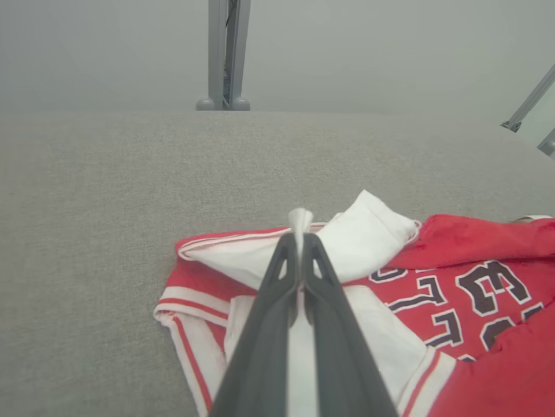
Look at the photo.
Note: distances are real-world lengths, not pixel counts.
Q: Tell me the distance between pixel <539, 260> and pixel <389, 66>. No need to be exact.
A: 23 inches
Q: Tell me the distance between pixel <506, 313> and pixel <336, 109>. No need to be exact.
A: 25 inches
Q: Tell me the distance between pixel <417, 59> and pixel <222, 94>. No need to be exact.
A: 19 inches
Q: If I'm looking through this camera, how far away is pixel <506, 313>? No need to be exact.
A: 8 inches
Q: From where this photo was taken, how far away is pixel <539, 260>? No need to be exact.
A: 10 inches
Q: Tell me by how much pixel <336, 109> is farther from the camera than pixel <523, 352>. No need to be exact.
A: 22 inches
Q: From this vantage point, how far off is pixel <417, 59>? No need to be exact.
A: 27 inches
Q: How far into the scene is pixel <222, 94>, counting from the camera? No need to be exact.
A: 25 inches
